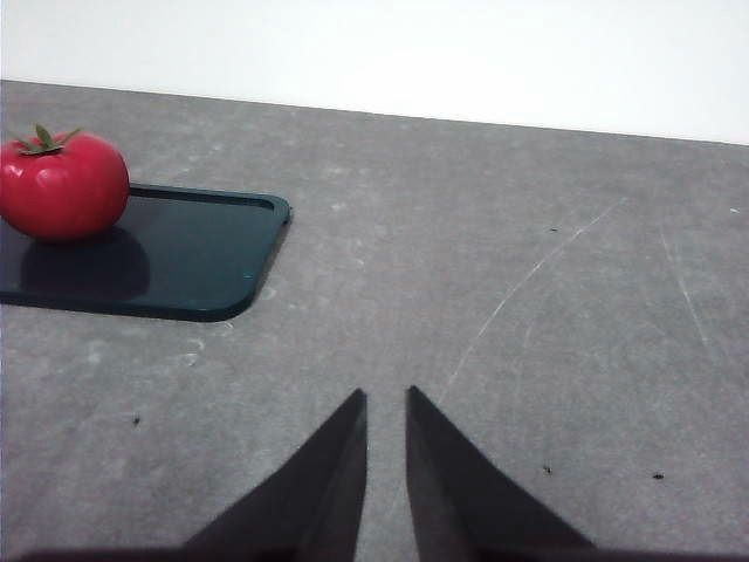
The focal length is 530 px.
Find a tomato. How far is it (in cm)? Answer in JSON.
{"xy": [64, 189], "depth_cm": 33.2}
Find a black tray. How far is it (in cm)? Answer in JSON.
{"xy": [199, 264], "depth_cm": 36.0}
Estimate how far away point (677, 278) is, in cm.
40.2
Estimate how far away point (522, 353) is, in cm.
31.6
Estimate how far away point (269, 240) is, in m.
0.388
